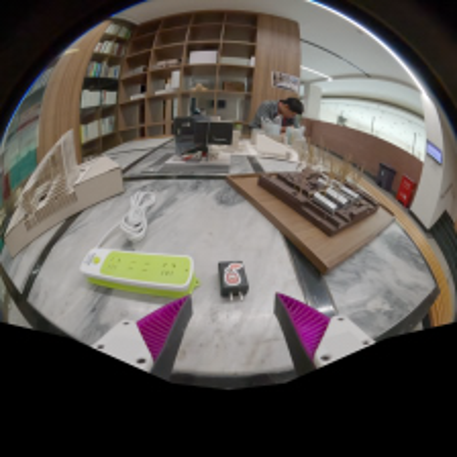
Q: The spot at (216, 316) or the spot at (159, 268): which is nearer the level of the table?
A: spot at (216, 316)
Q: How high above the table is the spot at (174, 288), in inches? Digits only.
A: 1.0
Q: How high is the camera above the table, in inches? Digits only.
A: 8.8
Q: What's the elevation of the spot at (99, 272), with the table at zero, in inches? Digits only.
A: 1.2
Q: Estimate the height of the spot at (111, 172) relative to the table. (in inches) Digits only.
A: 3.1
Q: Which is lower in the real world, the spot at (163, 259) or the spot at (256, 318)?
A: spot at (256, 318)
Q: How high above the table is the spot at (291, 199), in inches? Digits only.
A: 1.1
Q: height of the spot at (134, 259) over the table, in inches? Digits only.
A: 1.2
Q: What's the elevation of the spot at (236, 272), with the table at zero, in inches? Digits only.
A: 0.9
